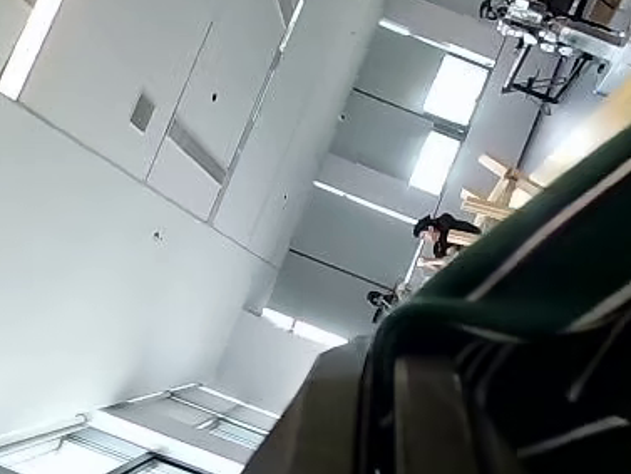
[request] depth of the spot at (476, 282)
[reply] The depth is 9.6 centimeters.
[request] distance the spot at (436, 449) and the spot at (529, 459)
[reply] They're about 5.2 centimeters apart.
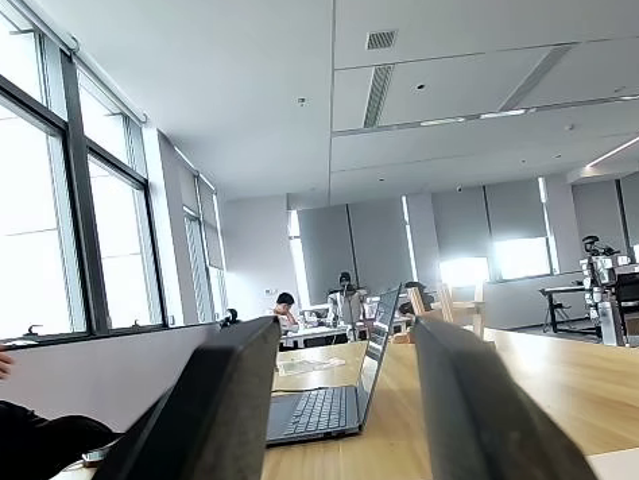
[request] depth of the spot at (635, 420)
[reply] The depth is 46.2 centimeters.
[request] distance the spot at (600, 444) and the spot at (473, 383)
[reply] They're about 48.7 centimeters apart.
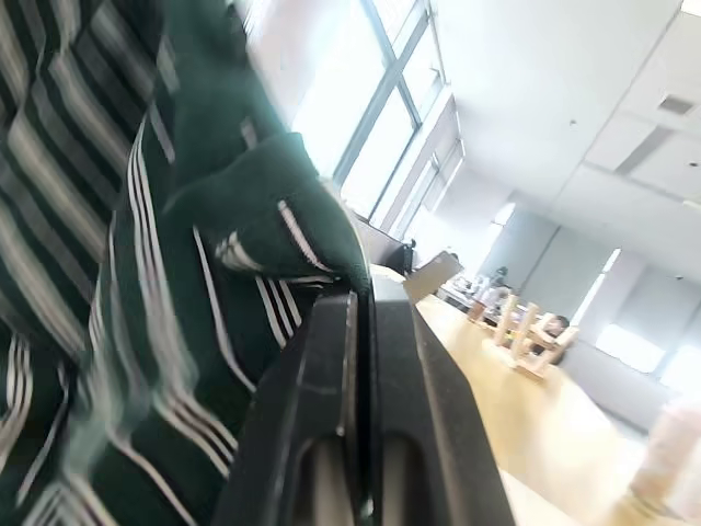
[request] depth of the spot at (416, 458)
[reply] The depth is 5.3 centimeters.
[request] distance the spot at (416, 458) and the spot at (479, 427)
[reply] They're about 1.3 centimeters apart.
